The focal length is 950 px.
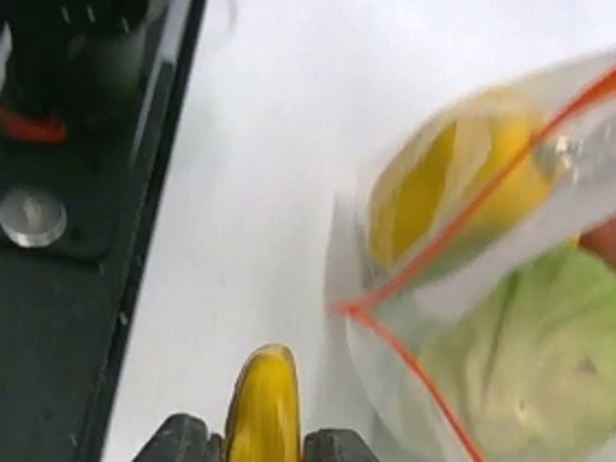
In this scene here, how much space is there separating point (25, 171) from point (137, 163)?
5.4cm

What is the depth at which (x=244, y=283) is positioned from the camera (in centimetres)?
44.9

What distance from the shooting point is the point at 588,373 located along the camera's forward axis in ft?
0.922

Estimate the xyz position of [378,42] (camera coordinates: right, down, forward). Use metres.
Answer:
(0.040, -0.108, 0.561)

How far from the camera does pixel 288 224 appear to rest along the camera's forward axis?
474mm

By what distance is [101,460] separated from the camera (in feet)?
1.263

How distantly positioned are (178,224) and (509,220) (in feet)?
0.759

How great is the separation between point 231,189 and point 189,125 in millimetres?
44

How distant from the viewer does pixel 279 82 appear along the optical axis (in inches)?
20.74

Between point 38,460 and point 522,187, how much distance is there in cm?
23.1

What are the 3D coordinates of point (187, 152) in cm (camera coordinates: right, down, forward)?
(-6.2, -3.9, 48.6)

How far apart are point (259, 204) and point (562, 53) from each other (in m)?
0.231

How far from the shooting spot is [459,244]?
27.4cm

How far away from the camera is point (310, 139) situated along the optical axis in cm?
50.9

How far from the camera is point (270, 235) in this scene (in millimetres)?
468

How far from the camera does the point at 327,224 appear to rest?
0.480 m

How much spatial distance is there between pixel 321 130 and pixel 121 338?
0.165m

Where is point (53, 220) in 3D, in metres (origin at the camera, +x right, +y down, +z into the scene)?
(-0.118, -0.005, 0.436)
